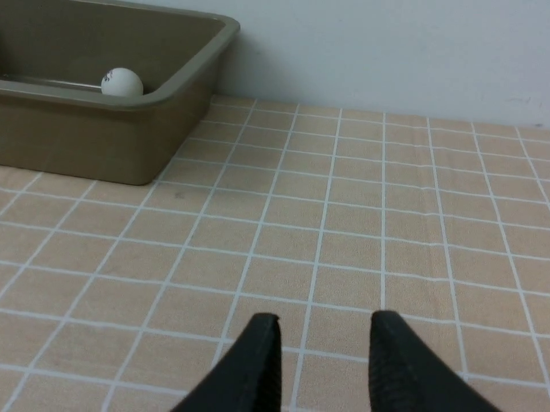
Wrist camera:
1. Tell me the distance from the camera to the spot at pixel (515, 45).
518mm
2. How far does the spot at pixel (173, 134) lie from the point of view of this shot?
459mm
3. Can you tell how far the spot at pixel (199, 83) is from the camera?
485mm
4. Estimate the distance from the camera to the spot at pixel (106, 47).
568mm
